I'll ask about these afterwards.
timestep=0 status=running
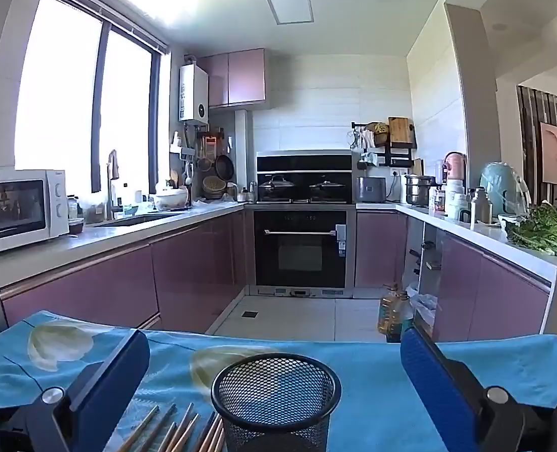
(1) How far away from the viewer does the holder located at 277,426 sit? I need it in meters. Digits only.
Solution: 0.15
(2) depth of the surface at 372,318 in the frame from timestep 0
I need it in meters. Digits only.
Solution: 2.11
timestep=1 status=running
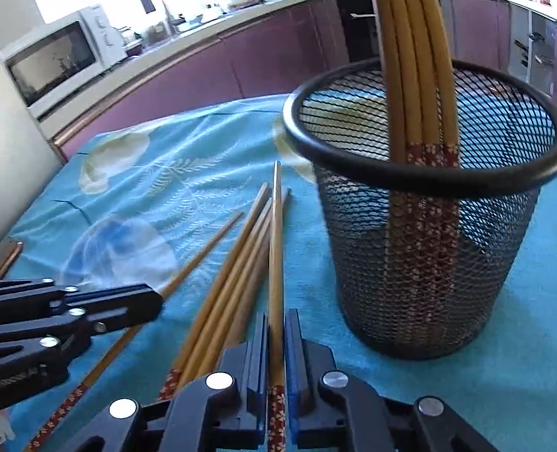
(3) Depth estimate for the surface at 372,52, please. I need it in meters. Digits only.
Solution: 2.00
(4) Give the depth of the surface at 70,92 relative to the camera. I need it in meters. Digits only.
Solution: 0.70
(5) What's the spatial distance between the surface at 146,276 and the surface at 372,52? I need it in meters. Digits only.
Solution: 2.39
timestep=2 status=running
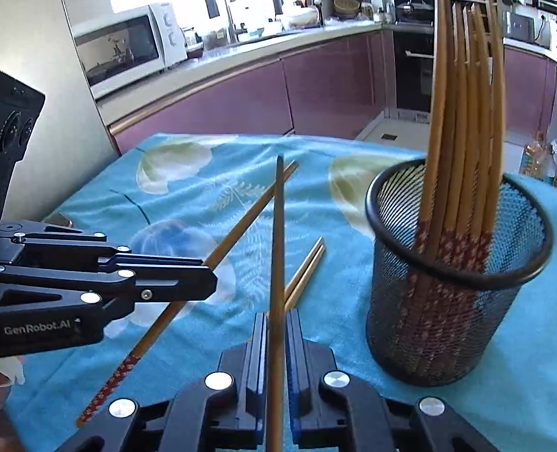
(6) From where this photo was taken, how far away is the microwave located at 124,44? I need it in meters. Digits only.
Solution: 0.74
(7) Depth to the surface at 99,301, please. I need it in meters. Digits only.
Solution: 0.10
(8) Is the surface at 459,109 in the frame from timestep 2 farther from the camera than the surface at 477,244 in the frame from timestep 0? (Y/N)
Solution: N
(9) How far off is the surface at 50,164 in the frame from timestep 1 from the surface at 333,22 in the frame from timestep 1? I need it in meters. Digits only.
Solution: 2.16
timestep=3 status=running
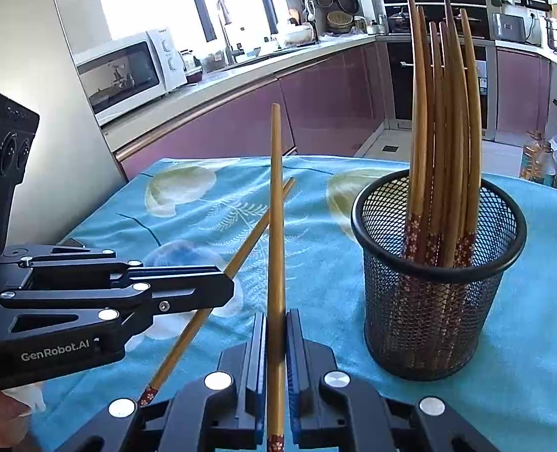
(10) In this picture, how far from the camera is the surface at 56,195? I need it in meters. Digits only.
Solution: 0.45
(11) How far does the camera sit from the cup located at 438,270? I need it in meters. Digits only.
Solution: 0.10
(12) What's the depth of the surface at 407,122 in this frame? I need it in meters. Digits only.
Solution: 2.23
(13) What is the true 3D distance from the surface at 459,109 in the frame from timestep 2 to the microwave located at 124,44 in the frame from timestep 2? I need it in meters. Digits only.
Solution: 0.96
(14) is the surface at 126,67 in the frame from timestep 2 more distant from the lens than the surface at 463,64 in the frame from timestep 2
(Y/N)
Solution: Y
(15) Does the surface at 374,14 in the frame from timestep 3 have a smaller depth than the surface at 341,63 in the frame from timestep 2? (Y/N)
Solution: N
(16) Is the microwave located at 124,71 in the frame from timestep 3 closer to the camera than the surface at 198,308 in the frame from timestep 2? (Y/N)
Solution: N
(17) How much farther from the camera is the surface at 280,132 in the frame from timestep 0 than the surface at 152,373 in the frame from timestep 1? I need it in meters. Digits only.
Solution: 2.82
